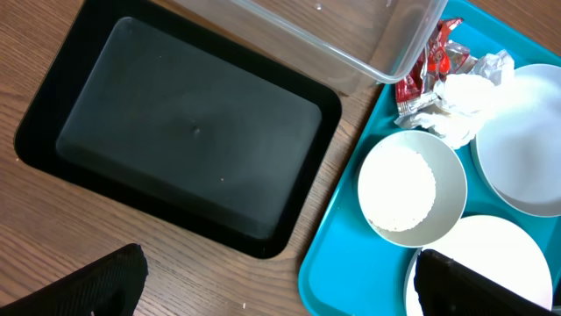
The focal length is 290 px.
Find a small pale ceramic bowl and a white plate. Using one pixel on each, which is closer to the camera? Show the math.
Small pale ceramic bowl: pixel (441, 158), depth ≈ 31.3 cm
White plate: pixel (517, 144), depth ≈ 35.7 cm
Comparison: 31.3 < 35.7
Answer: small pale ceramic bowl
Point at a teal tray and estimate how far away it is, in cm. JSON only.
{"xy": [351, 277], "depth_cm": 32.8}
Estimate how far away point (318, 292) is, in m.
0.323
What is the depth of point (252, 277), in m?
0.317
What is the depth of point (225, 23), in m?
0.296
